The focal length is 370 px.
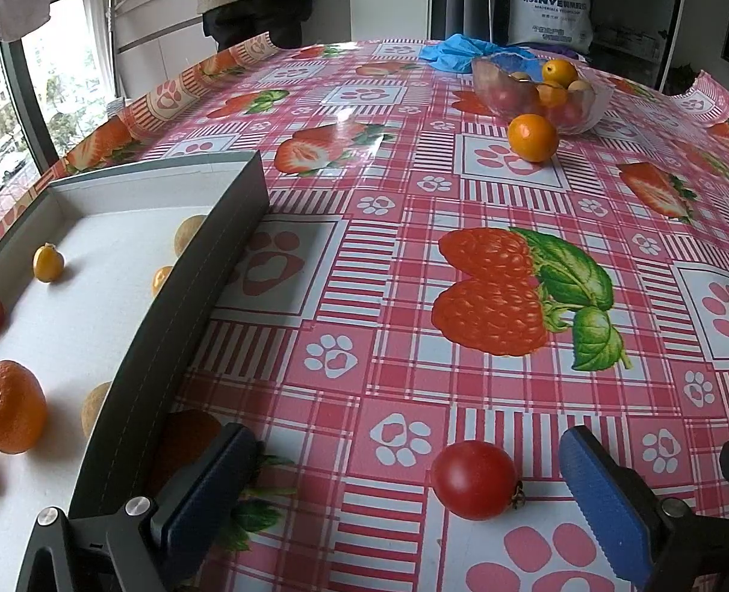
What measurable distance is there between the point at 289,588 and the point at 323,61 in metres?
0.58

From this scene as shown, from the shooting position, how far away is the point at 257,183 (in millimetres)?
187

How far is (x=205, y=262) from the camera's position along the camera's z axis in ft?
0.48

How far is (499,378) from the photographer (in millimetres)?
125

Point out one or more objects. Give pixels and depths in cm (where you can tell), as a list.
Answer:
- big mandarin (11, 407)
- loose orange (533, 138): 20.9 cm

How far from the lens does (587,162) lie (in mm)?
233

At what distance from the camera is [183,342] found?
0.13 metres

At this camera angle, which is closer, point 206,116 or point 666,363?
point 666,363

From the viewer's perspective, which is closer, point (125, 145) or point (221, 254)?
point (221, 254)

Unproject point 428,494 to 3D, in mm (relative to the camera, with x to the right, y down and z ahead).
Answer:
(18, 60, 100)

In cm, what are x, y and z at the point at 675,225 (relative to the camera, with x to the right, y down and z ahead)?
(20.3, -5.2, 17.9)

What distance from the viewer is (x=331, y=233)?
18.5 centimetres

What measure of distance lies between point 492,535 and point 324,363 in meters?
0.08

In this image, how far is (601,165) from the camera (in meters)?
0.23

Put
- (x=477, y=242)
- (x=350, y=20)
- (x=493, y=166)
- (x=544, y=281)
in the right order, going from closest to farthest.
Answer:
(x=544, y=281), (x=477, y=242), (x=493, y=166), (x=350, y=20)

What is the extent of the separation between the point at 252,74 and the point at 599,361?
1.784 ft

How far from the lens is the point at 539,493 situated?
0.312ft

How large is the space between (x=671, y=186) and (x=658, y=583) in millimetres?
302
